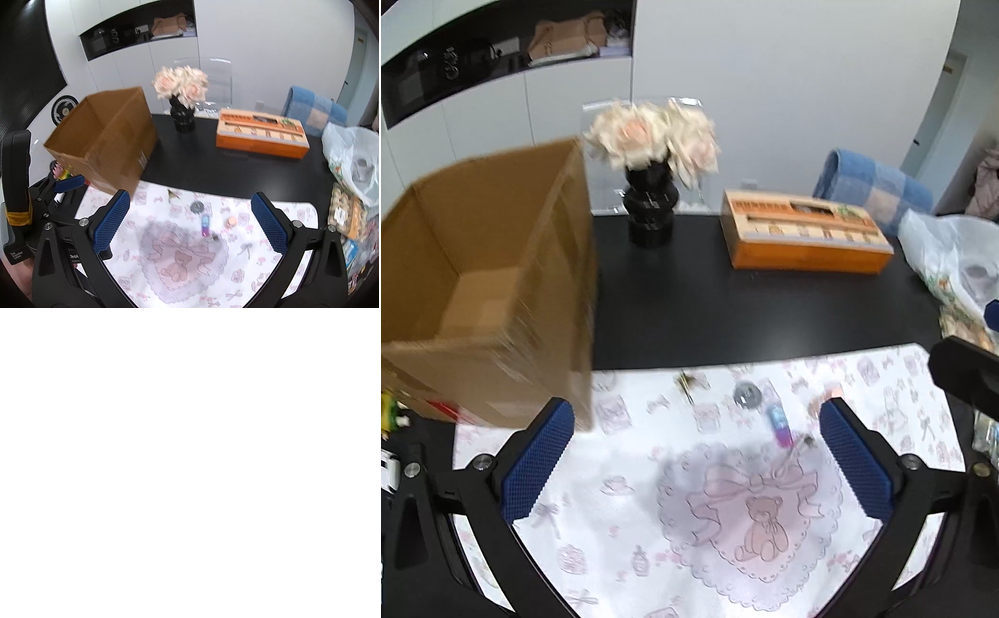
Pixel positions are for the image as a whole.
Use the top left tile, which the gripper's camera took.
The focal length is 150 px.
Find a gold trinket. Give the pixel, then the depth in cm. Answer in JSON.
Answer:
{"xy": [173, 194], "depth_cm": 40.8}

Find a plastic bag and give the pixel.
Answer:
(353, 151)

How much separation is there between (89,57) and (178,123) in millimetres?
1587

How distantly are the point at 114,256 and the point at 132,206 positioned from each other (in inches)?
6.86

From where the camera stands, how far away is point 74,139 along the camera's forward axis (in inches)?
17.19

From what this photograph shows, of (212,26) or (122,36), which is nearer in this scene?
(212,26)

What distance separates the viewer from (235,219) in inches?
11.49

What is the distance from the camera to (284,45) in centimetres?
72.7

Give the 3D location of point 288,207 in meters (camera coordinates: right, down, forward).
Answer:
(0.289, 0.171, 0.334)

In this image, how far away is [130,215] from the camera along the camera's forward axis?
1.224 ft

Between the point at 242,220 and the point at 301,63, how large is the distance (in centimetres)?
127.9

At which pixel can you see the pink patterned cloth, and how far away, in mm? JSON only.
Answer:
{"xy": [180, 261], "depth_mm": 287}

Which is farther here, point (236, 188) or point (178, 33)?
point (178, 33)

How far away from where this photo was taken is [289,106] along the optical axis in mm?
603

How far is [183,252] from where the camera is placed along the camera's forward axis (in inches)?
11.84

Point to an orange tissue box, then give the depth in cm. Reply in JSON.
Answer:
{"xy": [260, 135], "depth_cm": 42.8}

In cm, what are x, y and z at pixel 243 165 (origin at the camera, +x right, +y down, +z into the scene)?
(17.1, 5.0, 44.6)

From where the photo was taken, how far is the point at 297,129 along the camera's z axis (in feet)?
1.409

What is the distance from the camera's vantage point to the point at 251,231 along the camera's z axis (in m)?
0.315

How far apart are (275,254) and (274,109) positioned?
4.326 feet

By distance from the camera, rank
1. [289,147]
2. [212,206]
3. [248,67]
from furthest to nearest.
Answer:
[248,67], [289,147], [212,206]

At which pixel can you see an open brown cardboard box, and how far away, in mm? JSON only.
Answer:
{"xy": [106, 142], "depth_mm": 284}

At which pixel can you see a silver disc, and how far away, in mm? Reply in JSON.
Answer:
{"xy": [197, 206], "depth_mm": 378}
